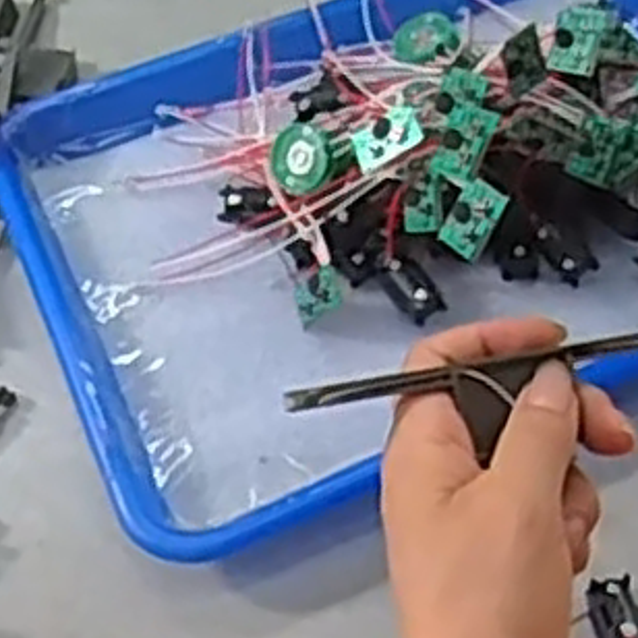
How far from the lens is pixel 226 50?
621 mm

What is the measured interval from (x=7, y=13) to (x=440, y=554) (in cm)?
43.6

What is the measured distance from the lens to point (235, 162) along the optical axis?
58.6cm

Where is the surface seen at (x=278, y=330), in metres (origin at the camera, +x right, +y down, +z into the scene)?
(-0.017, 0.004, 0.540)

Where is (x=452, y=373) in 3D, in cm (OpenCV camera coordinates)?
(4.0, 1.6, 39.9)

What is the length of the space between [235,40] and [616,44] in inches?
7.11

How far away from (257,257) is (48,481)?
12.4 cm

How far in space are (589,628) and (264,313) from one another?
0.178 meters

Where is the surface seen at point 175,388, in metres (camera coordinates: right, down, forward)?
(-0.058, 0.028, 0.533)

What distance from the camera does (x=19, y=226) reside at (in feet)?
1.832

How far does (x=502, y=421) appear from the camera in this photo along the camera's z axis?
1.320 feet

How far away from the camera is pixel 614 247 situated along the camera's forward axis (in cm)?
55.1

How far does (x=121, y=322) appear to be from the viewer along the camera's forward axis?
551 mm

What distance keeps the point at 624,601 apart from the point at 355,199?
7.19 inches

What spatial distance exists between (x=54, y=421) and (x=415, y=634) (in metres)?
0.225

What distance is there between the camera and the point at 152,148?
1.990 feet

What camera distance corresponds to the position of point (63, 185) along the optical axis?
594 mm

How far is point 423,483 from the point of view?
373 mm
